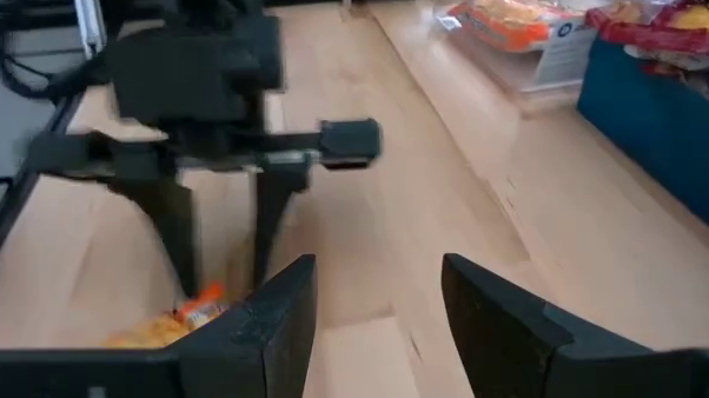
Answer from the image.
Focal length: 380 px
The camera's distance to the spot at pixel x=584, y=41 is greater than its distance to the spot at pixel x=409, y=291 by 0.103 m.
